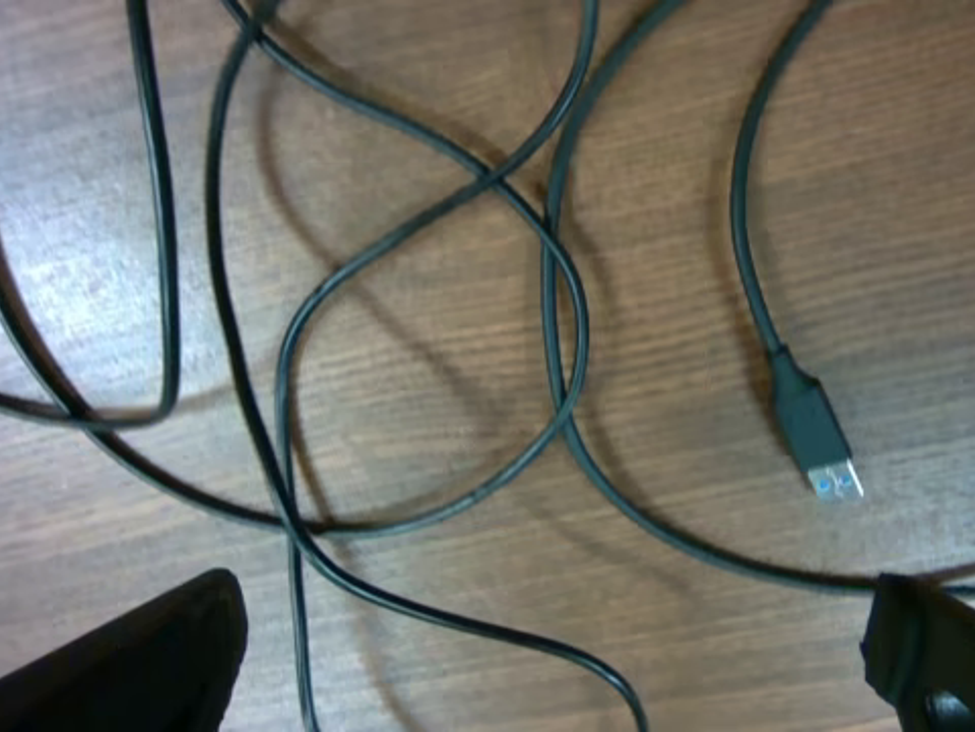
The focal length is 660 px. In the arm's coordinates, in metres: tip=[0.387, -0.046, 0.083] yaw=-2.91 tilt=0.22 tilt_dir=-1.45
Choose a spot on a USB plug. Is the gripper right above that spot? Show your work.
USB plug: pixel (809, 428)
Spot straight below the gripper: (559, 430)
Offset right in the image ≈ 0.069 m
Offset up in the image ≈ -0.001 m
Image right, in the arm's axes = (cos(yaw), sin(yaw)) = (cos(-2.91), sin(-2.91)) = (-0.973, -0.230)
Image up, in the arm's axes = (-sin(yaw), cos(yaw)) = (0.230, -0.973)
Move = offset right · image right + offset up · image up = 0.069 · (-0.973, -0.230) + (-0.001) · (0.230, -0.973) = (-0.067, -0.015) m
Target = tip + move = (0.387, -0.046) + (-0.067, -0.015) = (0.320, -0.061) m
Distance to move = √((-0.067)² + (-0.015)²) = 0.069 m
Lined up (within 0.02 m)? 0.069 ≥ 0.02, so no
